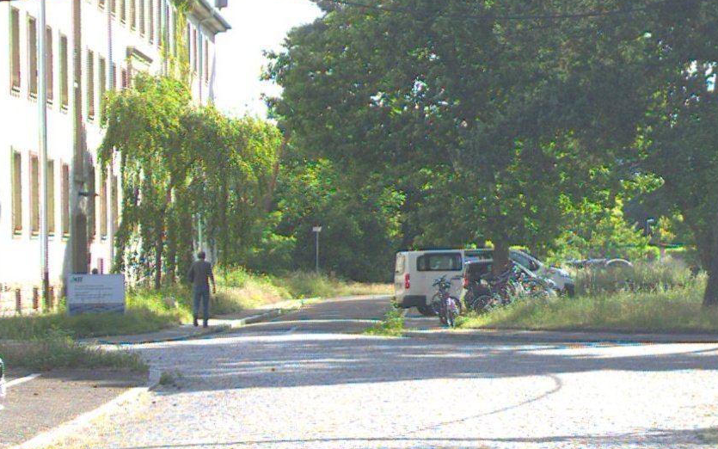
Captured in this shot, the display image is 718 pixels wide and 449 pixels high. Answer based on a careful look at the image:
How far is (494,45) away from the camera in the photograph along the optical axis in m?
74.4

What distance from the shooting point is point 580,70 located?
6040 centimetres

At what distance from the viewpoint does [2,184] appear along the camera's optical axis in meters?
66.8

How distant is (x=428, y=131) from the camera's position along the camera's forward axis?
74438 millimetres

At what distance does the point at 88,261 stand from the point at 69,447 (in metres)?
54.5

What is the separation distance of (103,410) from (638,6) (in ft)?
109

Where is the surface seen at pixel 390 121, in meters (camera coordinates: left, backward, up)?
(-0.82, -74.84, 2.59)

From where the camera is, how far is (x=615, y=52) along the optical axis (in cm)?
6055

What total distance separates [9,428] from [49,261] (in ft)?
153

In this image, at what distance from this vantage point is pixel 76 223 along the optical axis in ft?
258

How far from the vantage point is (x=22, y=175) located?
68.8 metres

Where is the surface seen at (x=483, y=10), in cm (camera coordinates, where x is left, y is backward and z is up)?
(-319, -7564, 544)

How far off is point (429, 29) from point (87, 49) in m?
11.6

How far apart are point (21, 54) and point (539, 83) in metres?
12.7

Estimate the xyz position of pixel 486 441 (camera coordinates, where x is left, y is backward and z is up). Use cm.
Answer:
(-105, -2422, -178)

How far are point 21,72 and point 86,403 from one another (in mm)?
38113

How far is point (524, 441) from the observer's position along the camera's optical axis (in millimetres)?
24114

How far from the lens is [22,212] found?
2703 inches
